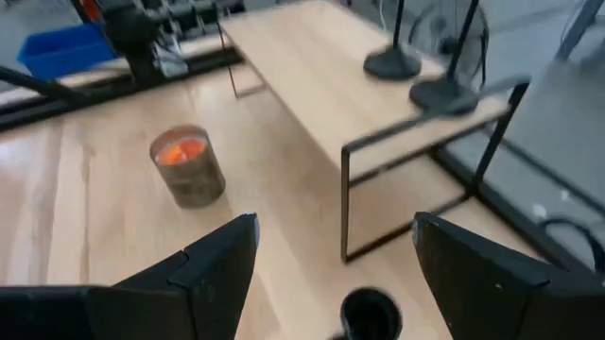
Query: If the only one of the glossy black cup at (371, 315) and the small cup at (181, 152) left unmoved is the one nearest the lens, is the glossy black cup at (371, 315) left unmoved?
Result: Yes
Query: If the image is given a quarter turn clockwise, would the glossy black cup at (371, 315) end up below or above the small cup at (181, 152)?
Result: Below
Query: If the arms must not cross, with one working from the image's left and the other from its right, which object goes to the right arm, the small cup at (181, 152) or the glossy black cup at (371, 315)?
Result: The glossy black cup
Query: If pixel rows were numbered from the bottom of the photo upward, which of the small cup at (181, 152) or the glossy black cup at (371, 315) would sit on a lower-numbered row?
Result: The glossy black cup
